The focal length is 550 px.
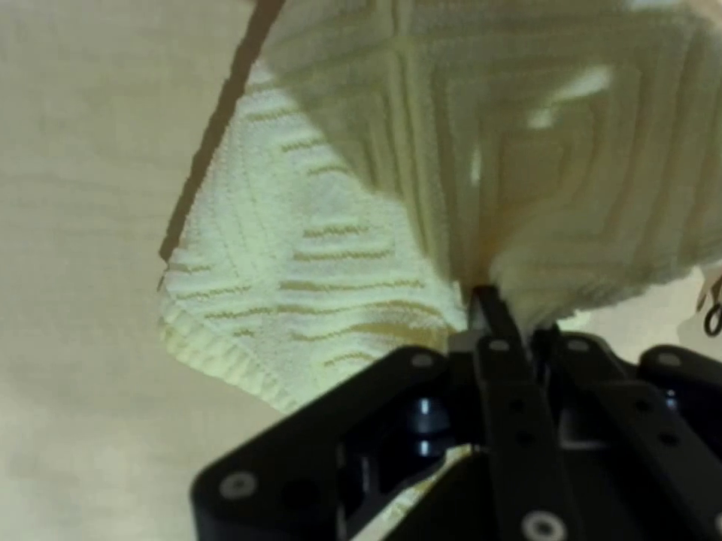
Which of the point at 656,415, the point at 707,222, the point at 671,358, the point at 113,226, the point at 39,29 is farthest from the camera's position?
the point at 113,226

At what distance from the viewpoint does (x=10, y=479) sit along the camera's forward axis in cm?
31.6

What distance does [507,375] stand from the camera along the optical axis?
114 millimetres

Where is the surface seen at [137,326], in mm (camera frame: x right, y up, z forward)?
(-104, -26, 269)

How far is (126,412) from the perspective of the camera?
0.960ft

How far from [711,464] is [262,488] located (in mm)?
67

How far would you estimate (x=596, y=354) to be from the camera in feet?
0.399

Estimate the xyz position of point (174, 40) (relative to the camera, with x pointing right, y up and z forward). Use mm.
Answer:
(-68, 85, 211)

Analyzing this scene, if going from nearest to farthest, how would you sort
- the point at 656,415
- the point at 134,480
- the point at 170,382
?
1. the point at 656,415
2. the point at 170,382
3. the point at 134,480

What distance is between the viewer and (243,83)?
8.53 inches

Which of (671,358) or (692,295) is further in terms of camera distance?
(692,295)

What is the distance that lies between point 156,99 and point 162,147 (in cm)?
1.9

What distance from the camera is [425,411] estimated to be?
0.118 metres

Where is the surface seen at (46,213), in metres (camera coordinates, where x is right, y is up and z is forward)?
(-0.131, 0.024, 0.245)

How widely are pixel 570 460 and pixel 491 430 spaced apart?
14 mm

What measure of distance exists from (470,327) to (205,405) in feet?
0.581

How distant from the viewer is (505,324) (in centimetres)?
14.1

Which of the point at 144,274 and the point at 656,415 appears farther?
the point at 144,274

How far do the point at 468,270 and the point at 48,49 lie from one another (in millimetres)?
175

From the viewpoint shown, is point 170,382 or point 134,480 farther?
point 134,480

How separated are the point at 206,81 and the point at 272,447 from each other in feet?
0.541

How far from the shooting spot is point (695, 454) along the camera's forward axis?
79 mm

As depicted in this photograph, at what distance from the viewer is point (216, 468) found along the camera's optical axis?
9.2 cm
